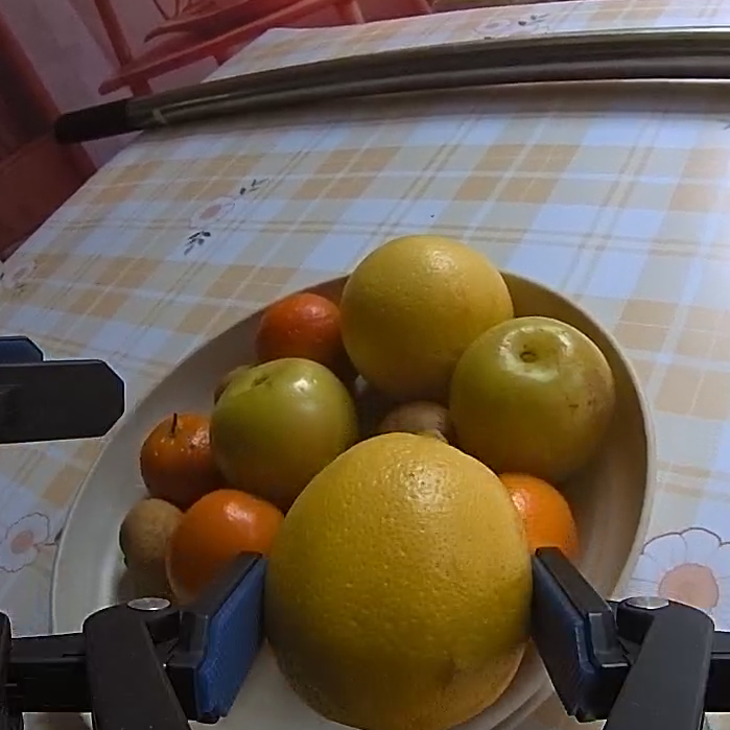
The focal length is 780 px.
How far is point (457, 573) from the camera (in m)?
0.12
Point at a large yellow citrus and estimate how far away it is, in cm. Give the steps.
Pixel: (396, 567)
Edges: (266, 574), (529, 597)
Size in pixels = sqrt((529 - 266)^2 + (597 - 574)^2) = 264 px
Physical size: about 4.5 cm
Depth = focal length * physical size / size in pixels = 780 * 4.5 / 264 = 13.3 cm
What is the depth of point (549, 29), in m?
0.47
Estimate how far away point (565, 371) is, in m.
0.20
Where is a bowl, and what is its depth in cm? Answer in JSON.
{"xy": [617, 511], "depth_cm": 19.5}
